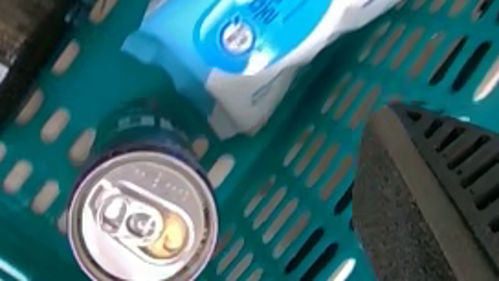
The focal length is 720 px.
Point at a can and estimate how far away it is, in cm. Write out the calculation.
Position in the image: (140, 217)
Opposite edges: (81, 175), (214, 233)
Span in pixels = √((214 − 81)² + (233 − 175)²) = 145 px
Real span ≈ 5.3 cm
Distance from the camera = focal length × real span / span in pixels = 720 × 5.3 / 145 = 26.3 cm
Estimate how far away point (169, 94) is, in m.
0.40
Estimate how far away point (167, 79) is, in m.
0.40
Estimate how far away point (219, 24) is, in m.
0.35
